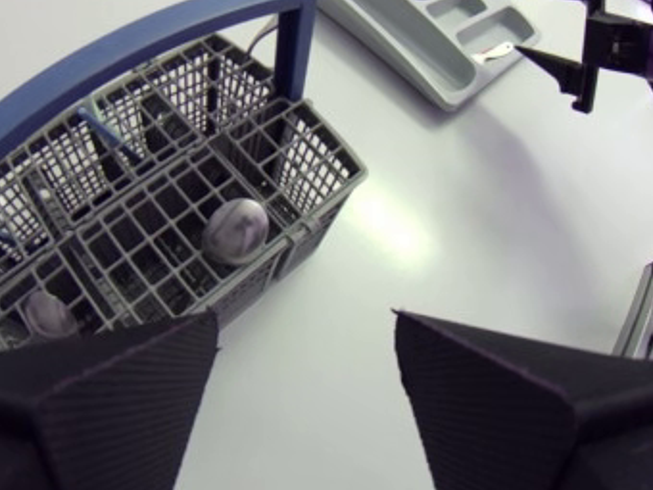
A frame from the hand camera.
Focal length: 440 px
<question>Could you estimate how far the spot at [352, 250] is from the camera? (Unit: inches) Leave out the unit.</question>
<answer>14.3</answer>
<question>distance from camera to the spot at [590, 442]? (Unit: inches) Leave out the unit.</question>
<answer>1.6</answer>
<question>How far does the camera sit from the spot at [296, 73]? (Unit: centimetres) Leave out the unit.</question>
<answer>23.4</answer>
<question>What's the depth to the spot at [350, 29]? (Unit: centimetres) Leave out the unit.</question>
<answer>45.4</answer>
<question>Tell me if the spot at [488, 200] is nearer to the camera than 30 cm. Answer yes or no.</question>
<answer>no</answer>
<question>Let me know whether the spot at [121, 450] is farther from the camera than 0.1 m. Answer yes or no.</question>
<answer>no</answer>
